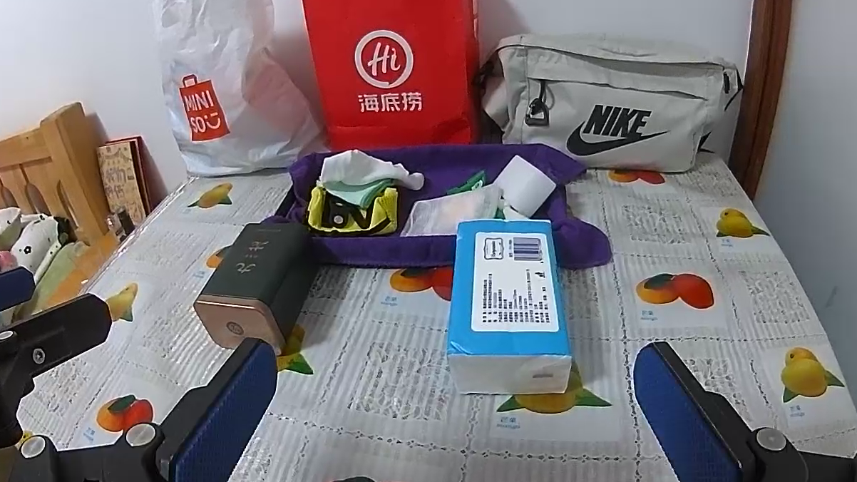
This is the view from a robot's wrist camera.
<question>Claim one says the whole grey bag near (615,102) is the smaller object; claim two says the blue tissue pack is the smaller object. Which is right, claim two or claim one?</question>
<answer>claim two</answer>
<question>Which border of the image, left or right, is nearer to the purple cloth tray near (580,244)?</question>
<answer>right</answer>
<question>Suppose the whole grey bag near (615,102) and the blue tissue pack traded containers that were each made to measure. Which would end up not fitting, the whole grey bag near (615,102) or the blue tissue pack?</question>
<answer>the whole grey bag</answer>
